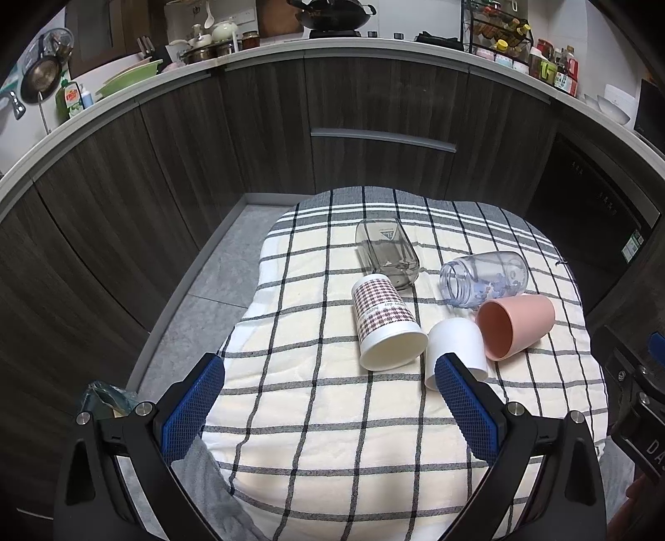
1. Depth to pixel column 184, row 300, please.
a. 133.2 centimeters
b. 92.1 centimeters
b
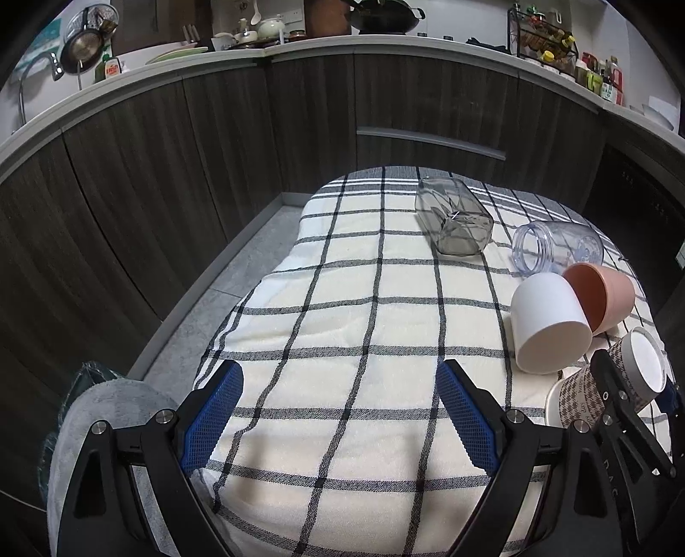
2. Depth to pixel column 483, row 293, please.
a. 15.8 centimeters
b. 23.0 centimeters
b
